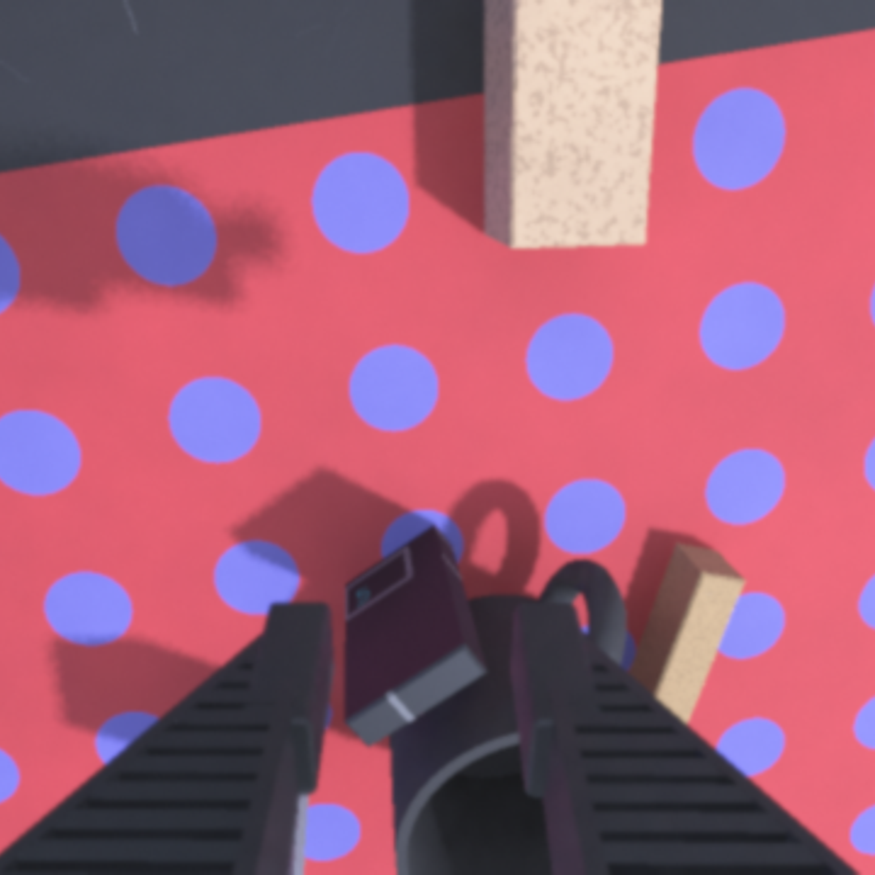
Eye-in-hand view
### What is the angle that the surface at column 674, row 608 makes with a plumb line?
1 degree.

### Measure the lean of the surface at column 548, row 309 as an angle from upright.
90 degrees.

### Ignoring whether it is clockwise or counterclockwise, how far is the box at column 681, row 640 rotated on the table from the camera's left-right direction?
76 degrees.

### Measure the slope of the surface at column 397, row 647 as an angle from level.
90 degrees.

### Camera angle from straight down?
20 degrees.

